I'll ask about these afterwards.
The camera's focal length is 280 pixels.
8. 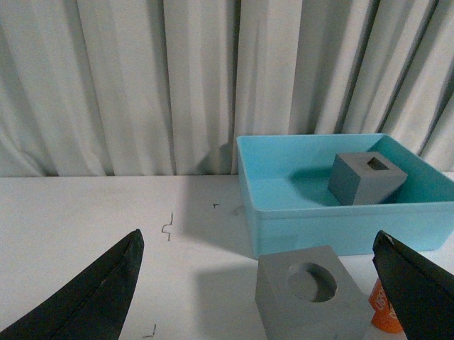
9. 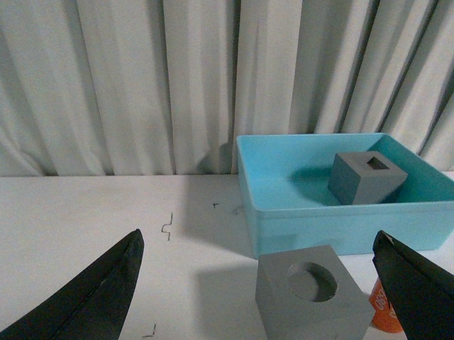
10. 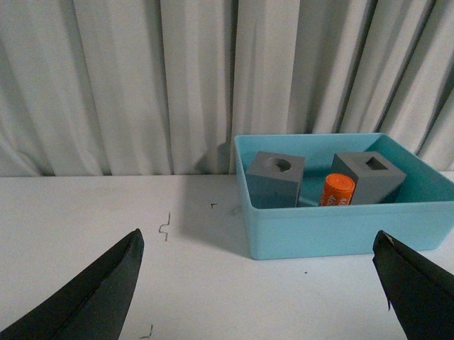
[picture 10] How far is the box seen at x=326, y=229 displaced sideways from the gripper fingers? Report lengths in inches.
5.1 inches to the right
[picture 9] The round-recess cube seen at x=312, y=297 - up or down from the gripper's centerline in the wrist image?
Down
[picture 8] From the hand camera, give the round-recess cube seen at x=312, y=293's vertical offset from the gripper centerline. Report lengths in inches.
7.4 inches down
